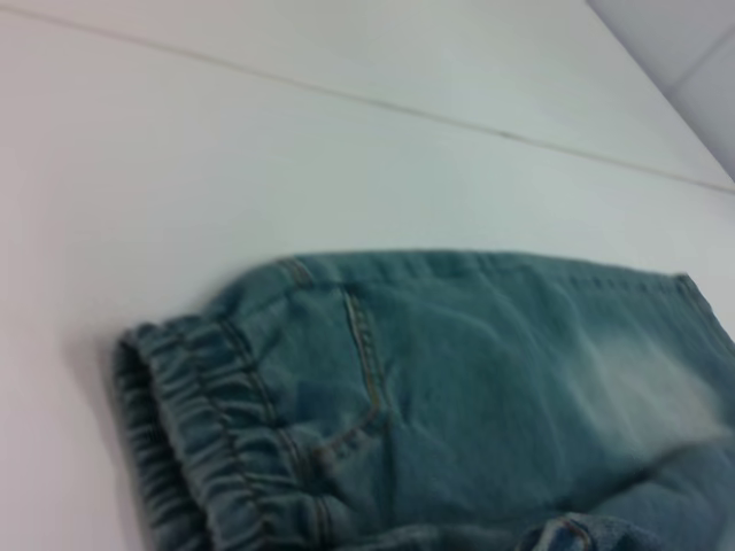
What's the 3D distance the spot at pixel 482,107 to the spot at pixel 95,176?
The segment joining the spot at pixel 482,107 and the spot at pixel 95,176 has a length of 14.4 inches.
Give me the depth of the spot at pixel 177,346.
From the viewpoint of this photo, the spot at pixel 177,346 is 9.7 inches away.
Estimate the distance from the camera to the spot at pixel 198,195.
The estimated depth of the spot at pixel 198,195 from the camera is 12.8 inches.
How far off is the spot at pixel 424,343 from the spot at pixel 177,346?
Straight-line distance, the spot at pixel 177,346 to the spot at pixel 424,343: 5.0 inches.
